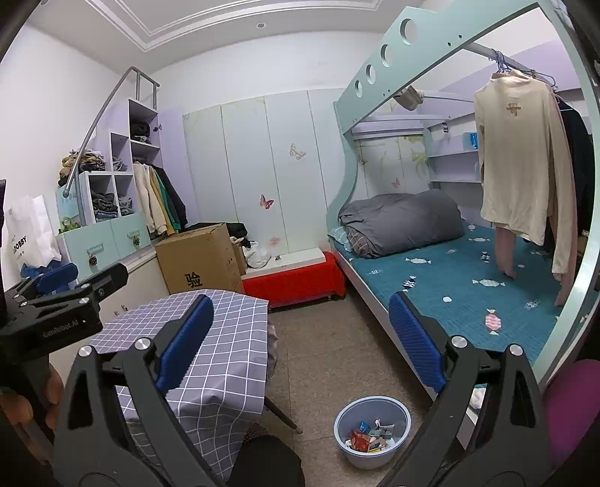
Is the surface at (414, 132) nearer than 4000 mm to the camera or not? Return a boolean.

True

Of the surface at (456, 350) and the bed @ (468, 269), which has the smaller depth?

The surface at (456, 350)

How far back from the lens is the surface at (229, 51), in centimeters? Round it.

171 cm

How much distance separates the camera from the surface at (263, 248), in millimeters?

2078 mm

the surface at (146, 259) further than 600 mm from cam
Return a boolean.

True

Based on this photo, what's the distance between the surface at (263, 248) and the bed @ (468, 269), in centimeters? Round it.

165 cm

